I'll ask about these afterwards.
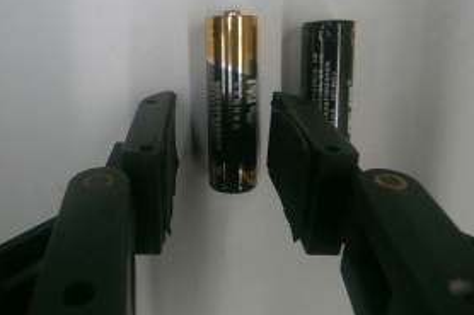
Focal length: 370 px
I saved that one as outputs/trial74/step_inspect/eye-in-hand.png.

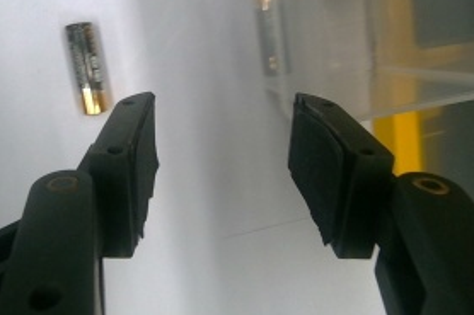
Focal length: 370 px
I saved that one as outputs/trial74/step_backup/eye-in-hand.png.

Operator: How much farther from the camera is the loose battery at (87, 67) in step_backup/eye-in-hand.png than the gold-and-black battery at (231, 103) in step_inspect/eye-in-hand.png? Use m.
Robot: 0.107 m
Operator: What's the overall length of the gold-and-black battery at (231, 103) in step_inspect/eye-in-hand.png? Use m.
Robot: 0.045 m
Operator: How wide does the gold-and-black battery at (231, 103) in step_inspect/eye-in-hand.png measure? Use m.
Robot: 0.012 m
